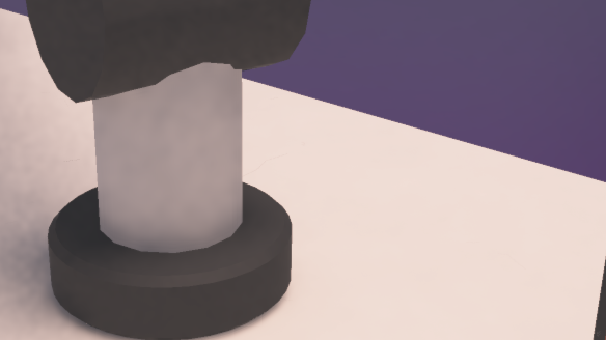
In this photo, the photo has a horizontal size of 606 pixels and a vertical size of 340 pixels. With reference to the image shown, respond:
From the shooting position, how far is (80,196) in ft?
1.808

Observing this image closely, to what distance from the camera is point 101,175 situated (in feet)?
1.641

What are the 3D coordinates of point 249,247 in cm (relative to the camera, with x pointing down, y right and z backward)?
(3.7, -2.6, -50.4)

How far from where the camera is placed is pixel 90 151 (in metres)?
0.695

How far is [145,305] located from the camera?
47.9cm

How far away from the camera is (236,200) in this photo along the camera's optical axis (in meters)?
0.514

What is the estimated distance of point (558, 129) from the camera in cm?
241.5

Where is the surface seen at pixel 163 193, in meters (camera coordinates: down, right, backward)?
(0.011, -0.065, -0.484)

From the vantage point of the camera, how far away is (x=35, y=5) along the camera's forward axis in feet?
1.580

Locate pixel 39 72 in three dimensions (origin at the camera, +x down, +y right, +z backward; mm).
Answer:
(-80, -215, -843)

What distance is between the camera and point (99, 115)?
0.486 meters

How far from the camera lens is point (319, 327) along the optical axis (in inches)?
19.90
